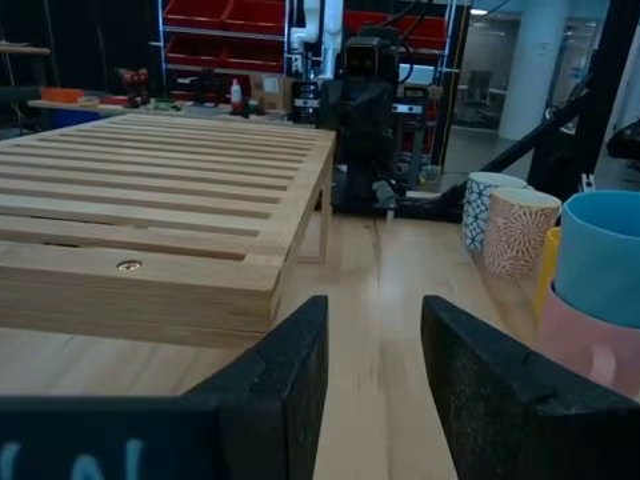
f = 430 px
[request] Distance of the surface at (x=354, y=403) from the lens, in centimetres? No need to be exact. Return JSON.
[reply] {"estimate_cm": 34}
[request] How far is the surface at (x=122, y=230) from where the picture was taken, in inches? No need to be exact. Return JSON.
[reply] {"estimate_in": 8}
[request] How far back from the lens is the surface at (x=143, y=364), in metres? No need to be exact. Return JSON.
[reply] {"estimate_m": 0.37}
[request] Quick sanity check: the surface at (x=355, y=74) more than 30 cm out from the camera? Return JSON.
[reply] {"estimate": true}
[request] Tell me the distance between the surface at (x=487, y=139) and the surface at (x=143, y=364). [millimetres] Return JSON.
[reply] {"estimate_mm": 4439}
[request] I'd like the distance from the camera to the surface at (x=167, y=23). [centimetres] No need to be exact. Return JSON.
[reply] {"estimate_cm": 350}
